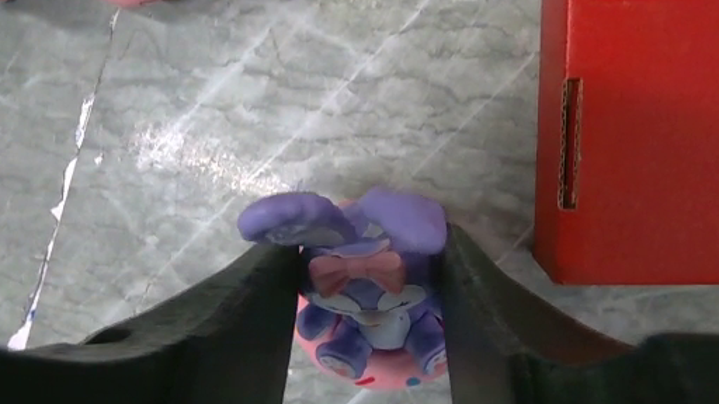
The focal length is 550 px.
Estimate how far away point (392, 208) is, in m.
0.135
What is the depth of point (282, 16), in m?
0.169
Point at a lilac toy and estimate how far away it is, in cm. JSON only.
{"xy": [370, 248], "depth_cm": 13.3}
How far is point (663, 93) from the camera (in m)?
0.141
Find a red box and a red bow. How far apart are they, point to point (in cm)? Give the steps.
Red box: pixel (681, 140), depth ~ 14.3 cm
Red bow: pixel (332, 271), depth ~ 13.3 cm
Difference across the image ~ 9.6 cm
Depth difference = 14.3 - 13.3 = 1.0 cm
Distance = sqrt(difference across the image**2 + depth difference**2) = sqrt(9.6**2 + 1.0**2) = 9.7 cm
